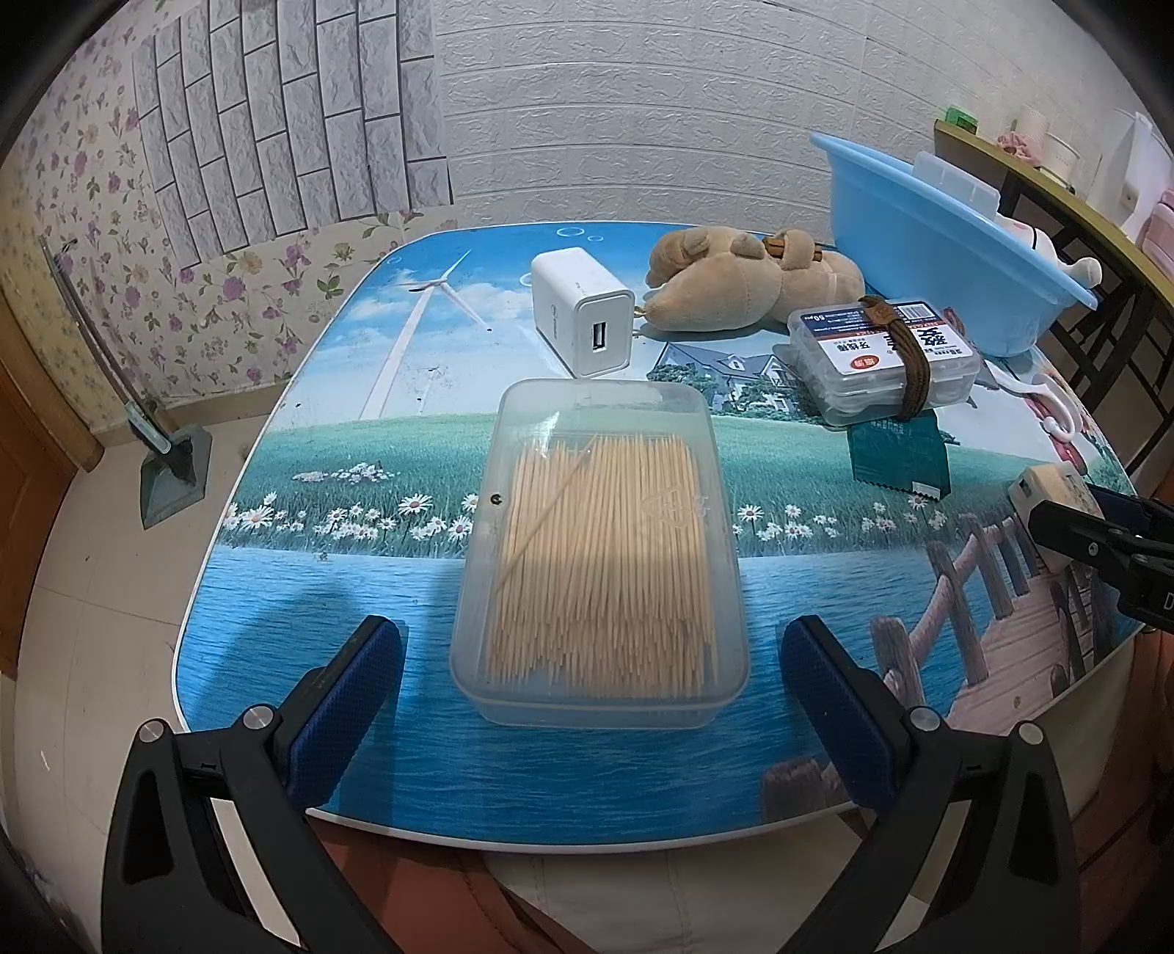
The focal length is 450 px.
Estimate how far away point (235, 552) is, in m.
0.125
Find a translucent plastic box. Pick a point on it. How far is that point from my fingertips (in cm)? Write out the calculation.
Where the fingertips would meet: at (588, 608), depth ≈ 13.1 cm
Translucent plastic box: at (601, 591), depth ≈ 11.2 cm
Ahead = object depth - fingertip depth = 11.2 - 13.1 = -1.9 cm
Right of the fingertips ≈ 0.3 cm
Down from the fingertips ≈ -1.0 cm
Total distance = √(ahead² + right² + down²) = √((-1.9)² + 0.3² + (-1.0)²) = 2.2 cm
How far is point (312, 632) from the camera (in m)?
0.111
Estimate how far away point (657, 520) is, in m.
0.124
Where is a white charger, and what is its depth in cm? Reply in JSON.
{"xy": [585, 310], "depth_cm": 15.0}
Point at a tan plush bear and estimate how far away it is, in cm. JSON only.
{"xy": [723, 279], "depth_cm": 16.7}
